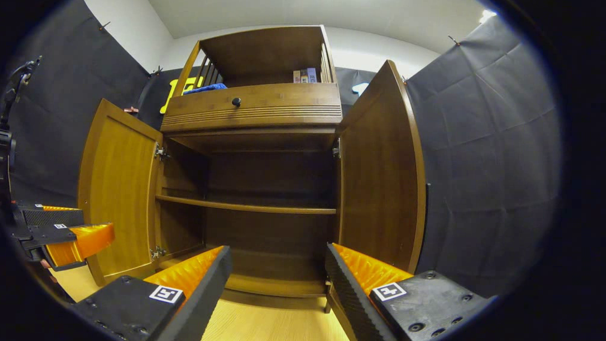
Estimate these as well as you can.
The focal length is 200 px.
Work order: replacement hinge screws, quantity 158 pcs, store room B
Measure the wooden shoe cabinet at (256, 120) to the dark knob at (236, 101), straight line. Report lengths in mm. Leave out the unit. 90
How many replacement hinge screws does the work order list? The work order lists 158 pcs of replacement hinge screws.
delta depth the surface at (186, 171) vs the dark knob at (236, 101) in mm? Leave out the unit. 163
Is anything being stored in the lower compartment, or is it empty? The lower compartment looks empty.
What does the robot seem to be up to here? Opening or closing a cabinet
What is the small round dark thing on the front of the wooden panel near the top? It is a knob for pulling the drawer.
